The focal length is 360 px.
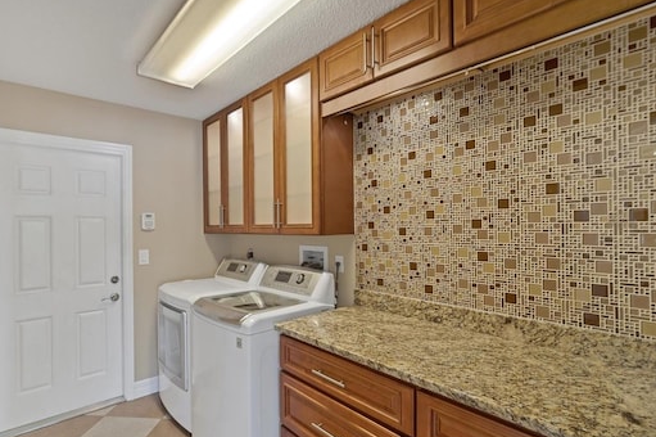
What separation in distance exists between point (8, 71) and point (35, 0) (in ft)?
2.99

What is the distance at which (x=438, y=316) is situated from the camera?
1.74 metres

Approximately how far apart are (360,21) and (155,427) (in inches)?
105

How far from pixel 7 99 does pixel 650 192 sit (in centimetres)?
326

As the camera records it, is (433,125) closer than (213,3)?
No

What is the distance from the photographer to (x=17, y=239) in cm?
216

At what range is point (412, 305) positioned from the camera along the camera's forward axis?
185 centimetres

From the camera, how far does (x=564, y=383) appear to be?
1098 mm

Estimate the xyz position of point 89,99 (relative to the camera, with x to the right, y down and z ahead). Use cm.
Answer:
(-172, -85, 247)

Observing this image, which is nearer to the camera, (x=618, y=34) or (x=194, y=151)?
(x=618, y=34)

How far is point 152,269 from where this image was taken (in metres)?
2.72

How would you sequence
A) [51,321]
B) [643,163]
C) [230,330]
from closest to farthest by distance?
[643,163]
[230,330]
[51,321]

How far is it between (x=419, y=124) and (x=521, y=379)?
1.21 metres

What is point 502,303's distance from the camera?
5.16 ft

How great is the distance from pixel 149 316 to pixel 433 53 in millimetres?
2604

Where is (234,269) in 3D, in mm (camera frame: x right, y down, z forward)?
(-755, 406, 2809)

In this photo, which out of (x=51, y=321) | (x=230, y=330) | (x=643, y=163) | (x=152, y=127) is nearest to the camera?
(x=643, y=163)

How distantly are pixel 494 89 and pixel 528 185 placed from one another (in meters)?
0.43

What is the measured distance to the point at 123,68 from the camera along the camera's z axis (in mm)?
2048

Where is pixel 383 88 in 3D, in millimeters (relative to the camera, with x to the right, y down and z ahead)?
(238, -578, 1649)

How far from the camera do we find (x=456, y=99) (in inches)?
68.0

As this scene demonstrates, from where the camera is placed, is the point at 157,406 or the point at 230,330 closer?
the point at 230,330

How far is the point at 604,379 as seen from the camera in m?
1.13
